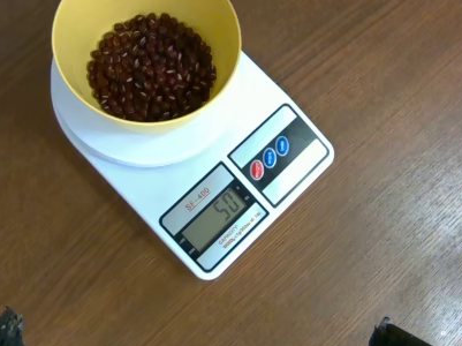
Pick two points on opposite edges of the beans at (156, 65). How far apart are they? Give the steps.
Actual span ~ 9.2 cm
Opposite edges: (91, 88), (209, 48)
Span in pixels = sqrt((209 - 91)**2 + (88 - 48)**2) = 125 px
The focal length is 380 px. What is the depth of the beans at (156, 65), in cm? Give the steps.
Distance from the camera = focal length * actual span / span in pixels = 380 * 9.2 / 125 = 28.0 cm
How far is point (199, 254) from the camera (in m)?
0.28
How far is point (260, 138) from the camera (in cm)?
29.7
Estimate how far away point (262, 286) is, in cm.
29.8
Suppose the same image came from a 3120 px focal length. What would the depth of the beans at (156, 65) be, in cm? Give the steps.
Distance from the camera = focal length * actual span / span in pixels = 3120 * 9.2 / 125 = 229.6 cm
